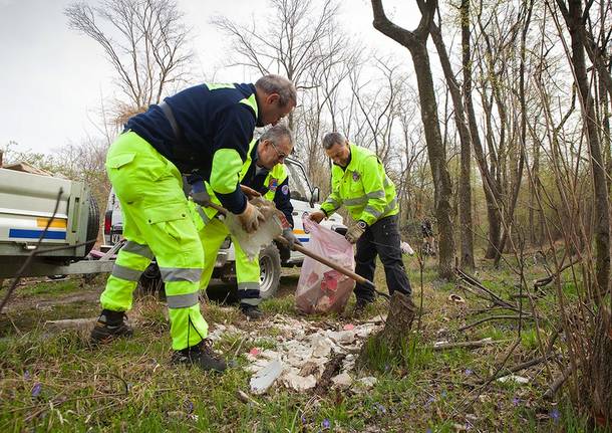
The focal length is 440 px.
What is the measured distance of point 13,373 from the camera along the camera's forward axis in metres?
2.22

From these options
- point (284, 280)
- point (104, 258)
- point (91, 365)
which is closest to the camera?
point (91, 365)

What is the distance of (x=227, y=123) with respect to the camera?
101 inches

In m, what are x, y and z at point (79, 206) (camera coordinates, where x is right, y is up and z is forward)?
(-1.87, 0.08, 3.65)

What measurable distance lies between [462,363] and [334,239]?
2.05 meters

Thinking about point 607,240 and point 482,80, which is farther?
point 607,240

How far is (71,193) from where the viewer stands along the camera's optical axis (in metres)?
3.62

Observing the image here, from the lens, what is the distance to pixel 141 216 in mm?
2684

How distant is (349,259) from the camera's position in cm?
439

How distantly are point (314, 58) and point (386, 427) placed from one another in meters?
24.9

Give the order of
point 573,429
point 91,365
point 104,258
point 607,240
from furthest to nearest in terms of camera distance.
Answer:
1. point 104,258
2. point 607,240
3. point 91,365
4. point 573,429

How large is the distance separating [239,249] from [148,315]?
3.66 ft

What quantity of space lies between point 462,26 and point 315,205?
6.05 metres

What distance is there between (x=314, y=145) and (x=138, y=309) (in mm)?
27067

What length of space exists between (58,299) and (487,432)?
18.5 feet

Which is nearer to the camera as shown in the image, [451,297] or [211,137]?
[211,137]

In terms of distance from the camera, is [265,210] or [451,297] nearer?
[265,210]

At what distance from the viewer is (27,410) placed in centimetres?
179

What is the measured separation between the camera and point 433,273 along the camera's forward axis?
832cm

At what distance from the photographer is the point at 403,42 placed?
23.1 feet

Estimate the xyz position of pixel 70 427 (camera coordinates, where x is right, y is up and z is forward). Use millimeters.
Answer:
(-910, -815, 1711)

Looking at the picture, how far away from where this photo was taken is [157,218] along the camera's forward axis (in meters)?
2.59

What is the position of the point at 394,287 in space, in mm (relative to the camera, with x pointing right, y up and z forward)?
(893, -716, 4449)
